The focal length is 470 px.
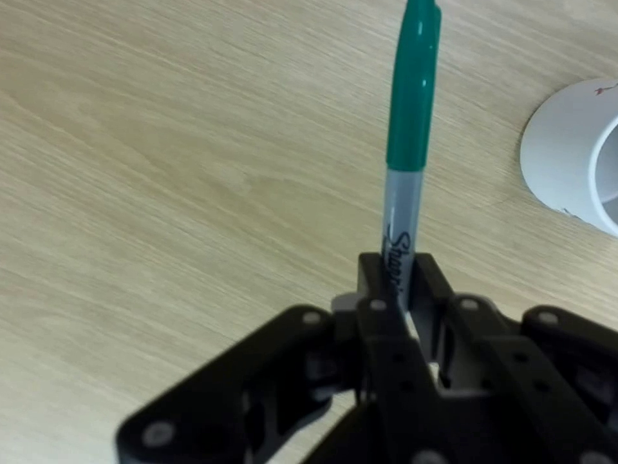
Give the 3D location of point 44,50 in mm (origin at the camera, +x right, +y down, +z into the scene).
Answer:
(-203, -139, 363)

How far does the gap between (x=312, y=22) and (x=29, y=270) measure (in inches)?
12.58

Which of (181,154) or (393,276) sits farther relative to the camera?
(181,154)

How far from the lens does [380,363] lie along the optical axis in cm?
9.6

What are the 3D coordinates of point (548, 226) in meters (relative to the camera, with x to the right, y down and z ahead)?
(0.188, -0.004, 0.372)

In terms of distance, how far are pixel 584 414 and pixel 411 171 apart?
92 mm

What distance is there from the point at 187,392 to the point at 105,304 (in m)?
0.365

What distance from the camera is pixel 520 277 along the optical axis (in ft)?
1.263

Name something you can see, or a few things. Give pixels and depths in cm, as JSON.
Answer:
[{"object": "pen", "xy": [408, 156], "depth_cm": 15.4}]

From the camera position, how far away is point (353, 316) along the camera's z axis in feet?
0.429

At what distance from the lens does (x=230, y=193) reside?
1.258ft

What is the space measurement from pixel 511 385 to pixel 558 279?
0.336m

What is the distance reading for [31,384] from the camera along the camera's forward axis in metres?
0.453

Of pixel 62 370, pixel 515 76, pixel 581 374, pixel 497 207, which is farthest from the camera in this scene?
pixel 62 370

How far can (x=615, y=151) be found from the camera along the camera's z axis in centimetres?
34.8

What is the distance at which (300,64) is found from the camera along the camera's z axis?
35.1 centimetres

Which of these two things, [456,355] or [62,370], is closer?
[456,355]

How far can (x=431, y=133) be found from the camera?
1.177ft
